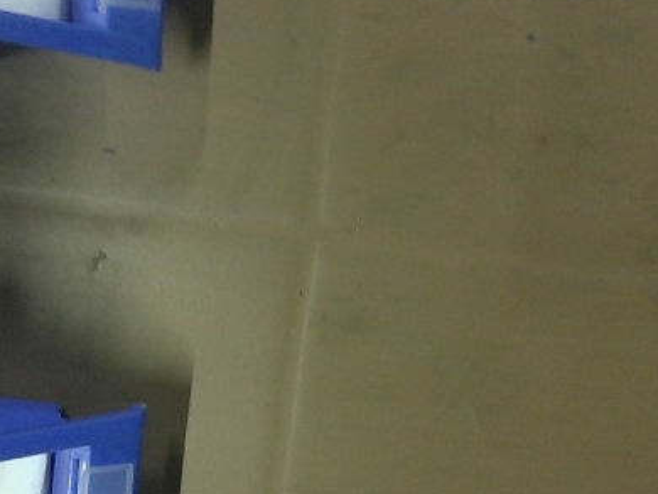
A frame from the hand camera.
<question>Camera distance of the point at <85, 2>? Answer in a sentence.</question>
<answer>Looking through the camera, the point at <85, 2> is about 14.7 in away.</answer>
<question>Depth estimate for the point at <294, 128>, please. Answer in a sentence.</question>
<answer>Judging by eye, the point at <294, 128> is 17.2 in from the camera.</answer>
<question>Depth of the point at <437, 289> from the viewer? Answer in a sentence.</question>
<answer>The distance between the lens and the point at <437, 289> is 17.9 in.</answer>
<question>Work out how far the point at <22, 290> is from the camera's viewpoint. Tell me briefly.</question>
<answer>The scene depth at the point at <22, 290> is 16.9 in.</answer>
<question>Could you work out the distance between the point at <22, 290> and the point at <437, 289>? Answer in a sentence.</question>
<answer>A string stretched from the point at <22, 290> to the point at <437, 289> would measure 9.3 in.</answer>
